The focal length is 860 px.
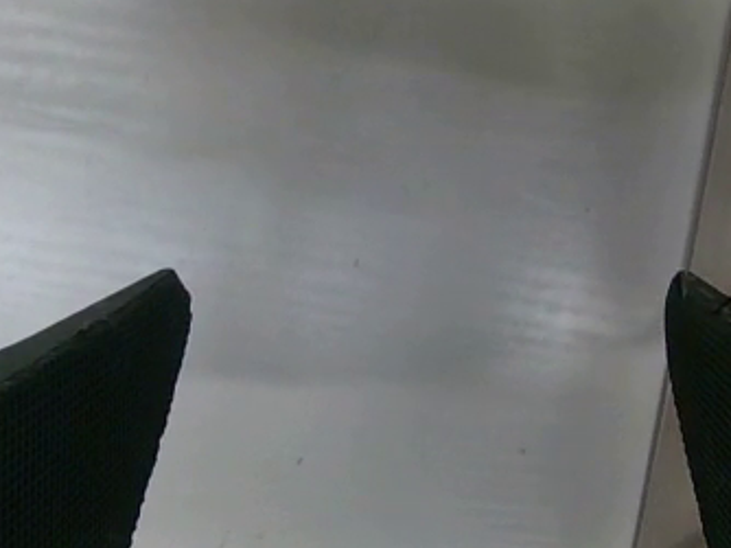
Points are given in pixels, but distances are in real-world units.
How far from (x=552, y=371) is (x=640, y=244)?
0.124 ft

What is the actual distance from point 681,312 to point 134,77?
0.111m

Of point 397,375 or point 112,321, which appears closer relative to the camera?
point 112,321

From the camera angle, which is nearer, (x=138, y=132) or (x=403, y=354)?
(x=138, y=132)

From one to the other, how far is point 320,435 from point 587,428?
0.216 feet

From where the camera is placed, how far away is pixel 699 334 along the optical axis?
12.4cm

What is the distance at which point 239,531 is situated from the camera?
0.736 feet

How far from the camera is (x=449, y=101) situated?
17.4cm

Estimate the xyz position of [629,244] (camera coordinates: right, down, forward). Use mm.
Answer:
(60, -7, 191)

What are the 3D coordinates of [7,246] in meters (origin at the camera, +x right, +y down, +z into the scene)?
(-0.073, -0.006, 0.185)

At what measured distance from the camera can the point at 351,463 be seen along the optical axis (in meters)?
0.216

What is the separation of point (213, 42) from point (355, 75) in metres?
0.028

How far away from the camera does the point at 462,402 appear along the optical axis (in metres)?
0.209

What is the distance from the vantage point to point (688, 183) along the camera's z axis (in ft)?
0.604

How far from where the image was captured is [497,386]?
207mm

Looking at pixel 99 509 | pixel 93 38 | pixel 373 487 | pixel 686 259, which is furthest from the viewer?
pixel 373 487

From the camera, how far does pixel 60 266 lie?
188 millimetres

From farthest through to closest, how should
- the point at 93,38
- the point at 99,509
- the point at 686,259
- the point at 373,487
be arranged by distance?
the point at 373,487
the point at 686,259
the point at 93,38
the point at 99,509

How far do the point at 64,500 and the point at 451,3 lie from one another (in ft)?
0.360

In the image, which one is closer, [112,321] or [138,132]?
[112,321]

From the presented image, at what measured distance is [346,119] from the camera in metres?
0.175

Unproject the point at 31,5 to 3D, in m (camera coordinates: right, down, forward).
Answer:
(-0.062, -0.050, 0.163)

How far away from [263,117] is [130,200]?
0.108 feet
